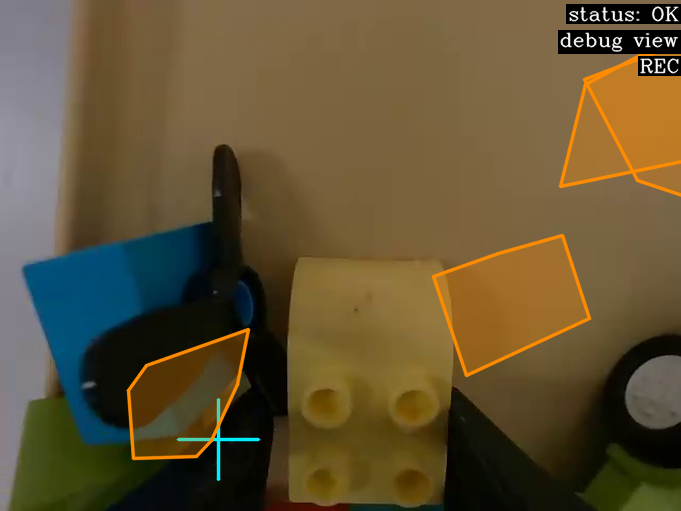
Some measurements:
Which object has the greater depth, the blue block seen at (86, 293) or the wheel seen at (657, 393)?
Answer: the wheel
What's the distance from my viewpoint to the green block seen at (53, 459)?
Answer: ~70 mm
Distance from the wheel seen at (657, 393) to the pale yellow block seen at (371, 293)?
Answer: ~64 mm
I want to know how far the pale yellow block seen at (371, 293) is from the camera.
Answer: ~81 mm
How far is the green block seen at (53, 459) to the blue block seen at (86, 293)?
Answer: ~34 mm
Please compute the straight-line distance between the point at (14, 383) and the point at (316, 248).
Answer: ~82 mm
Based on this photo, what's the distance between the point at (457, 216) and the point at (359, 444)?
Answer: ~54 mm
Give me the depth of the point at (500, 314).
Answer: ~99 mm
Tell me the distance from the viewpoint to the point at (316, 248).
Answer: ~96 mm
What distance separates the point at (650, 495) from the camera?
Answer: ~79 mm
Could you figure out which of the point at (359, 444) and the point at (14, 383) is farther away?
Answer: the point at (14, 383)
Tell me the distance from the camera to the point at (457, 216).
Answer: ~96 mm
